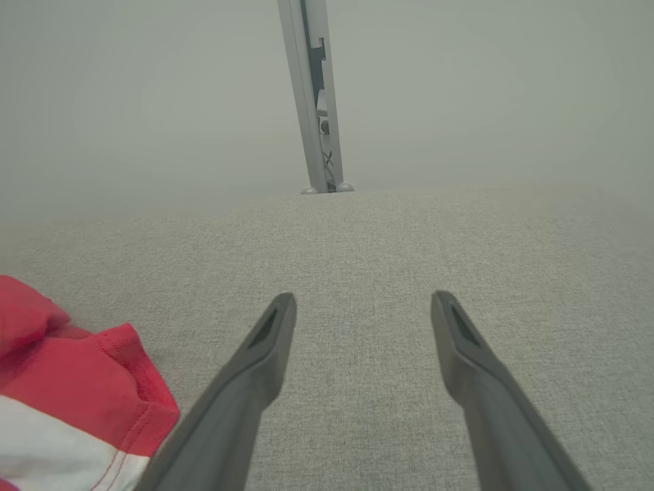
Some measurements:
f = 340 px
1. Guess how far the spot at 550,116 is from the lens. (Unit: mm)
around 620 millimetres
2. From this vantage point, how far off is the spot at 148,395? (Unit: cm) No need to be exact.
around 19 centimetres
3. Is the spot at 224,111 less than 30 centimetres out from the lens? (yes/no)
no
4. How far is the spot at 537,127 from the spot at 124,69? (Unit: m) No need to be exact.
around 0.76 metres
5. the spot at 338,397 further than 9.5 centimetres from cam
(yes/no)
yes
